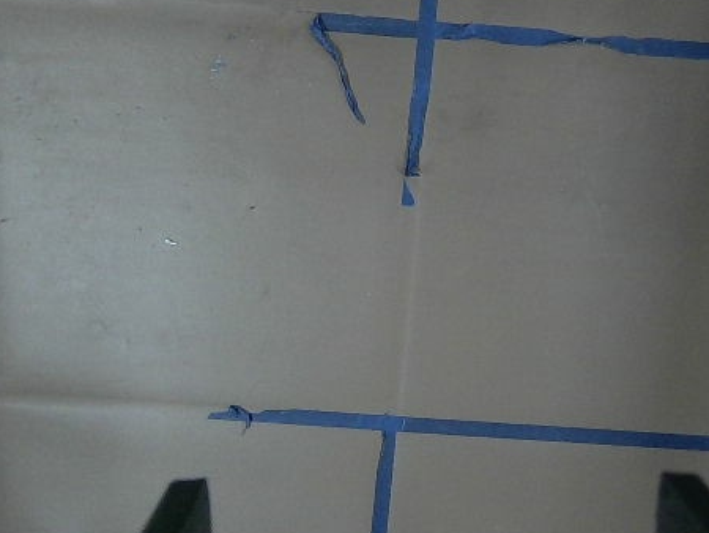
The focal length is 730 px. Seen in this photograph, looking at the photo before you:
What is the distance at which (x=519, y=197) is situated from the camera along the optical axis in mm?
435

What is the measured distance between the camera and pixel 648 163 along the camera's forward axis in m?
0.430

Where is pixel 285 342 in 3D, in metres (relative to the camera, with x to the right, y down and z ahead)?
(-0.042, 0.047, 0.457)

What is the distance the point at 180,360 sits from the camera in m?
0.460

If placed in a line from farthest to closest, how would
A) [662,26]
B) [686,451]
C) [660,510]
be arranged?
[686,451] > [662,26] > [660,510]

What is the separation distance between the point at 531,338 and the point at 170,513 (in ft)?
1.153

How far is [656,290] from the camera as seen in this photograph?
0.448 meters

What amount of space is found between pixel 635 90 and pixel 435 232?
0.471ft

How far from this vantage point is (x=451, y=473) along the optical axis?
475 mm

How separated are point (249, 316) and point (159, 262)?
6.3 cm

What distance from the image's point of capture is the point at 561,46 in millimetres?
415

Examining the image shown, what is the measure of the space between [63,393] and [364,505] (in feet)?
0.664

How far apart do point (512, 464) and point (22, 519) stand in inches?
12.47

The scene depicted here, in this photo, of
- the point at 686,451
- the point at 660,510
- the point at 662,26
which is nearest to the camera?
the point at 660,510

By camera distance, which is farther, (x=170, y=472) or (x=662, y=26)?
(x=170, y=472)

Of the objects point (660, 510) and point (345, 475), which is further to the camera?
point (345, 475)

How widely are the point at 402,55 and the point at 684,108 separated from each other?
0.169 meters

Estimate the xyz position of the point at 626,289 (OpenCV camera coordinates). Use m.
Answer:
(0.167, 0.014, 0.448)

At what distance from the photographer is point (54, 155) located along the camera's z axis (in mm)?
431

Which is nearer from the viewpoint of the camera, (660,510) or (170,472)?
(660,510)

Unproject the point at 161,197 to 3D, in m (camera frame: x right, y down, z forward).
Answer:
(-0.114, -0.041, 0.437)

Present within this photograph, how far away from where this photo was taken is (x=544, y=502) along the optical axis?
1.573ft

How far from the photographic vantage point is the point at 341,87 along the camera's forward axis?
422 mm
